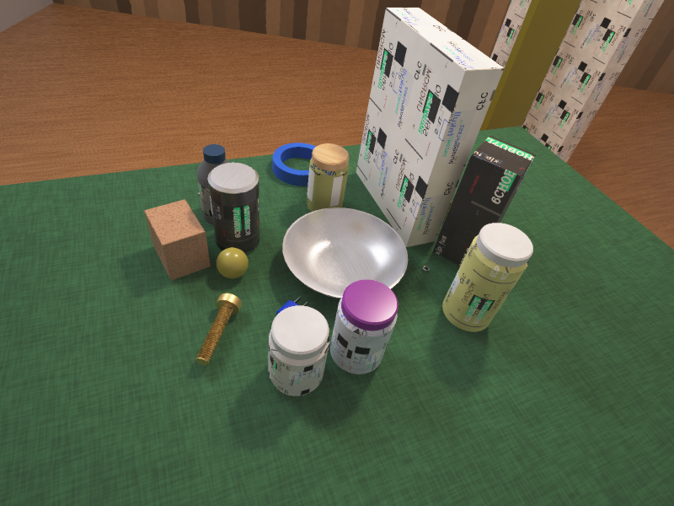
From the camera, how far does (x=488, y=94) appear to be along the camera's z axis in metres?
0.511

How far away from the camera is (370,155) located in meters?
0.734

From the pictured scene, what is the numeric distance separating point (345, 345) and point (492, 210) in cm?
27.9

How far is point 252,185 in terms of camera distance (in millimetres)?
549

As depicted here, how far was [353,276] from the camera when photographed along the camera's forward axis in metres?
0.616

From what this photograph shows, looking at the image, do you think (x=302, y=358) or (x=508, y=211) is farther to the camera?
(x=508, y=211)

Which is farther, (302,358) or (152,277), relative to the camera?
(152,277)

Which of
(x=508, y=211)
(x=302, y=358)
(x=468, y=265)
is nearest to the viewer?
(x=302, y=358)

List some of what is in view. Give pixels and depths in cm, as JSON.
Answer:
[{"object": "bowl", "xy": [343, 250], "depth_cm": 64.9}, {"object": "bolt", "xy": [226, 311], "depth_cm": 52.6}, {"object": "box", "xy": [422, 120], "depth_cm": 56.9}, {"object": "jar", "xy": [327, 177], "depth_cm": 64.2}]

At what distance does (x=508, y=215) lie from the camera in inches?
30.24

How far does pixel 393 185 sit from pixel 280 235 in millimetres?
198

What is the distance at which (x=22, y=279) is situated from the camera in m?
0.549

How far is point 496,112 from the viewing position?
172.0 cm

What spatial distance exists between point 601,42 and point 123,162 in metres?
2.118

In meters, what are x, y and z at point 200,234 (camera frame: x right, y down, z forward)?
(-0.179, -0.024, 0.550)

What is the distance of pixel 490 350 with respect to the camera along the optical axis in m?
0.559

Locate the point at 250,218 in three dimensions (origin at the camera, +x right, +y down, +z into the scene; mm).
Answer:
(-119, -47, 581)

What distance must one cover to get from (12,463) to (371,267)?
0.464 meters
